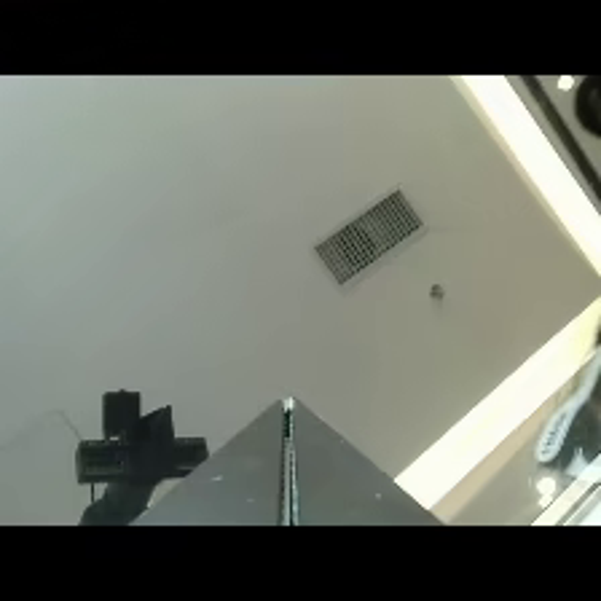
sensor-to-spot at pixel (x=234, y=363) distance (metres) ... 0.467
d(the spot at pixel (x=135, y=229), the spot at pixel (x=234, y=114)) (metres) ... 0.114
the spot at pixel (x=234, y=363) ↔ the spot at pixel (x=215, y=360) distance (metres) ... 0.014
